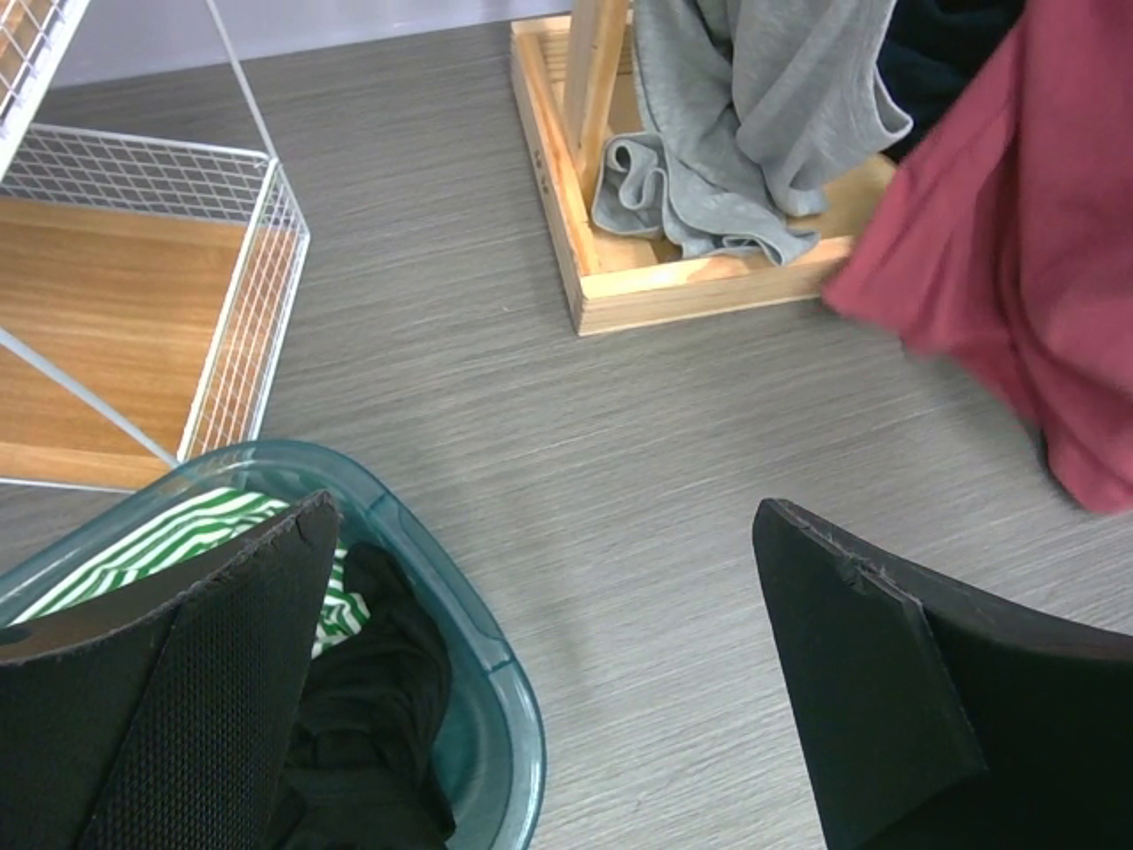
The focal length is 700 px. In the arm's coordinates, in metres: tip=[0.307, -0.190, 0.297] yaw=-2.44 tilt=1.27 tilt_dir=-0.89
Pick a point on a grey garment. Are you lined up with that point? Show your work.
Grey garment: at (765, 101)
Spot straight below the gripper: (520, 643)
Gap right in the image ≈ 0.125 m
Gap up in the image ≈ 0.274 m
Image right, in the arm's axes = (cos(yaw), sin(yaw)) = (cos(-2.44), sin(-2.44)) = (-0.764, -0.645)
Image up, in the arm's axes = (-sin(yaw), cos(yaw)) = (0.645, -0.764)
Move = gap right × image right + gap up × image up = 0.125 × (-0.764, -0.645) + 0.274 × (0.645, -0.764) = (0.081, -0.290) m
Target = tip + move = (0.307, -0.190) + (0.081, -0.290) = (0.388, -0.480) m
Length of the move = √(0.081² + (-0.290)²) = 0.301 m
Lined up (within 0.02 m)? 0.301 ≥ 0.02, so no
